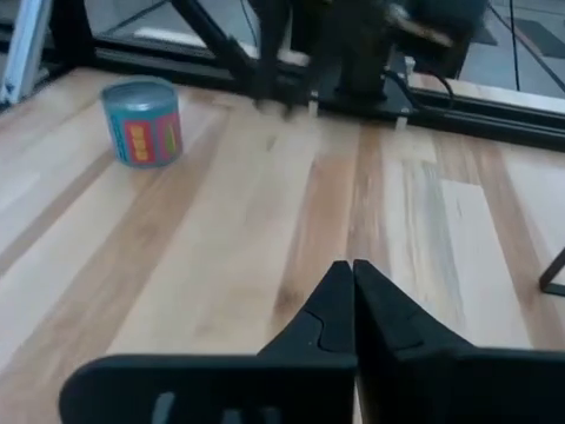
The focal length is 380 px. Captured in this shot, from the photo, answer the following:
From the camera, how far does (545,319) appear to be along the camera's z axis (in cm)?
26.1

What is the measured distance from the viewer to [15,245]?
0.284 meters

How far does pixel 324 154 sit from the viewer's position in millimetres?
403

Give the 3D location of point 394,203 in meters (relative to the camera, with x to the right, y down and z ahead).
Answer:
(0.105, -0.008, 0.349)

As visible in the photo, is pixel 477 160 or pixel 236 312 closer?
pixel 236 312

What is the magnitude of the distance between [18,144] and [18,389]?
25.6cm

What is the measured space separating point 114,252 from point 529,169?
1.405ft

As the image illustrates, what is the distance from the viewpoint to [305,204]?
1.113ft

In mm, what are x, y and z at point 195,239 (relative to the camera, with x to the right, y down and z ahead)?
(-66, 21, 299)

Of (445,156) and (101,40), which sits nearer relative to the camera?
(445,156)

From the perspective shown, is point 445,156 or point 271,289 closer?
point 271,289

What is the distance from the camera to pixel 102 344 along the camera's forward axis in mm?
231

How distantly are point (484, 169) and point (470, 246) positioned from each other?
137 millimetres

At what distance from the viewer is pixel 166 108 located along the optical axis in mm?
343

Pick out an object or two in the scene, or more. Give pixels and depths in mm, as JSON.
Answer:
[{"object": "single small can", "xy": [144, 121], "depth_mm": 336}, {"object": "black frame rail", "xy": [492, 116], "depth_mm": 478}]

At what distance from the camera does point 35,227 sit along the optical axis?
0.978 feet

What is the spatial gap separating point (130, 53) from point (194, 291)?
1.321 ft

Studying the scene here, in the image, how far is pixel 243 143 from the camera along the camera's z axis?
0.409 m
